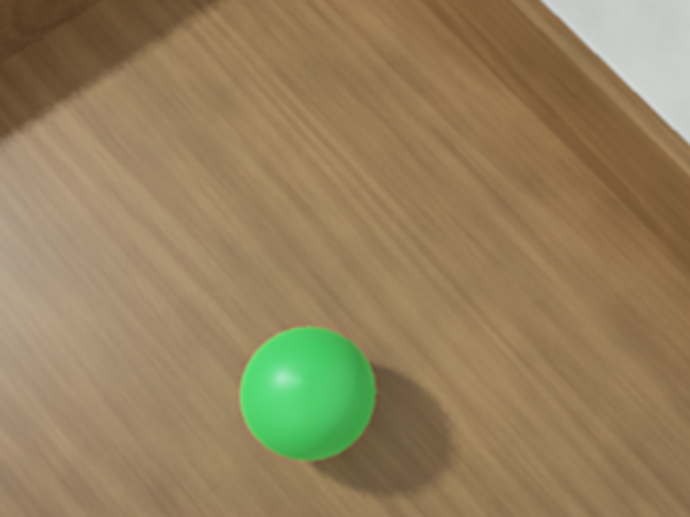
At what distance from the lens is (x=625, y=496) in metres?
0.196

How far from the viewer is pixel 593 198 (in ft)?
0.746

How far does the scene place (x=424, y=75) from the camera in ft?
0.797

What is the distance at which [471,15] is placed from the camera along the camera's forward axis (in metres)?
0.232

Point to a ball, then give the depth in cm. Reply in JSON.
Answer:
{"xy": [307, 394], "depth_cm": 17.2}

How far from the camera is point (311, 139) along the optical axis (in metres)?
0.235

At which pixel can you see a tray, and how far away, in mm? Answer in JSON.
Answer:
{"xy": [211, 190], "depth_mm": 230}

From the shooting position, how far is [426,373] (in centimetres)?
20.9

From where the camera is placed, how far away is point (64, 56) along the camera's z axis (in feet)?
0.805
